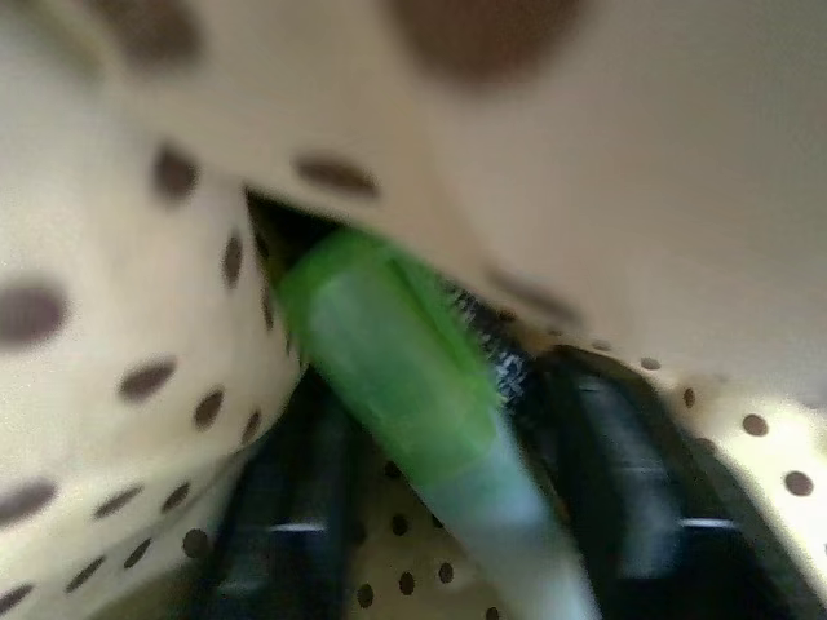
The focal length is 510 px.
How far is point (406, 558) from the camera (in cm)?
9.0
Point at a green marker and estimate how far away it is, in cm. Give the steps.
Location: (399, 376)
Edge pixels: (403, 474), (503, 396)
Size in the image = sqrt((503 - 403)^2 + (474 - 396)^2) = 127 px
True size: about 1.9 cm
Depth = focal length * true size / size in the image = 510 * 1.9 / 127 = 7.6 cm
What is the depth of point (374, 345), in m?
0.069
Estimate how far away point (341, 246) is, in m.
0.066
